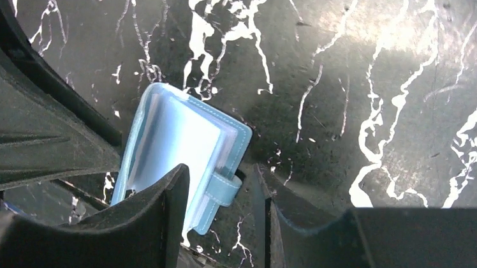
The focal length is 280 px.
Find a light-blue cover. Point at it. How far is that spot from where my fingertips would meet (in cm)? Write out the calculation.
Where the fingertips would meet: at (218, 169), depth ≈ 14.9 cm
Light-blue cover: at (182, 131), depth ≈ 21.2 cm
Forward = object depth - fingertip depth = 21.2 - 14.9 = 6.3 cm
Right of the fingertips ≈ -3.1 cm
Down from the fingertips ≈ -2.2 cm
Distance = √(forward² + right² + down²) = √(6.3² + (-3.1)² + (-2.2)²) = 7.4 cm
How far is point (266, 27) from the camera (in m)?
0.185
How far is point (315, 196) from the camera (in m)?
0.200
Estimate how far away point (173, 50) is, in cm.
21.3
